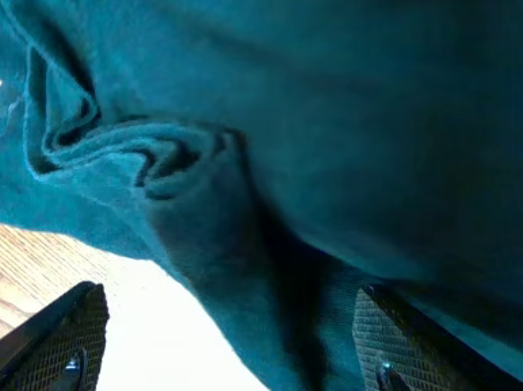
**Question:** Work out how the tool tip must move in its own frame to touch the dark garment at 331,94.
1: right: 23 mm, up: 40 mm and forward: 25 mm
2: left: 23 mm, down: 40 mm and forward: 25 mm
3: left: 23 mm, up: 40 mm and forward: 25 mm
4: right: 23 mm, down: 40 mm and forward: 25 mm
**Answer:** 1

